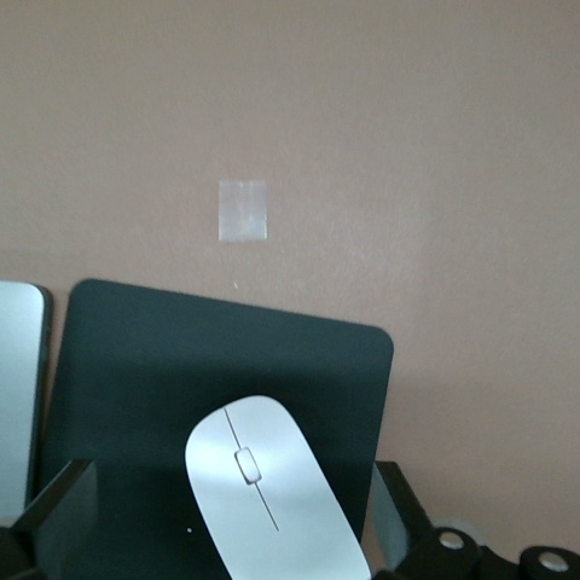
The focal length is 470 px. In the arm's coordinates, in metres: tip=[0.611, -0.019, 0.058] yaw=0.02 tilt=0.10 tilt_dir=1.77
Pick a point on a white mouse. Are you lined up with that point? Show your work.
White mouse: pixel (273, 514)
Where the gripper would land: (245, 430)
Error right in the picture ~ 0.013 m
Error up in the picture ~ -0.034 m
Picture right, in the arm's axes = (cos(yaw), sin(yaw)) = (cos(0.02), sin(0.02)) = (1.000, 0.020)
Picture up, in the arm's axes = (-sin(yaw), cos(yaw)) = (-0.020, 1.000)
Move = error right * picture right + error up * picture up = 0.013 * (1.000, 0.020) + (-0.034) * (-0.020, 1.000) = (0.014, -0.034) m
New position = tip + move = (0.611, -0.019) + (0.014, -0.034) = (0.625, -0.053) m
Length of the move = sqrt(0.014**2 + (-0.034)**2) = 0.037 m
Lined up (within 0.02 m)? 0.037 >= 0.02, so no
